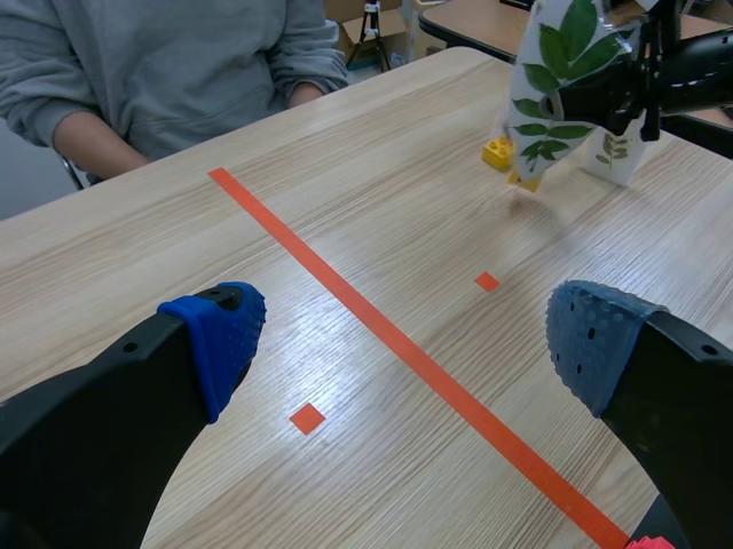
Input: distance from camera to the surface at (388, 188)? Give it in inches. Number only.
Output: 21.2
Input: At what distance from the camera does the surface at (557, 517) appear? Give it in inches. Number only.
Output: 12.1
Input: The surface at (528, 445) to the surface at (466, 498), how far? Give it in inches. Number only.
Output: 2.5
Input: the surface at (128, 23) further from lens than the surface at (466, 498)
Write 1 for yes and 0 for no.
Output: 1
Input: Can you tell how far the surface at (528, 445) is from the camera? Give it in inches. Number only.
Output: 13.3
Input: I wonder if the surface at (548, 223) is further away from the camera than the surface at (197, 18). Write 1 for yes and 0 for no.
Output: 0
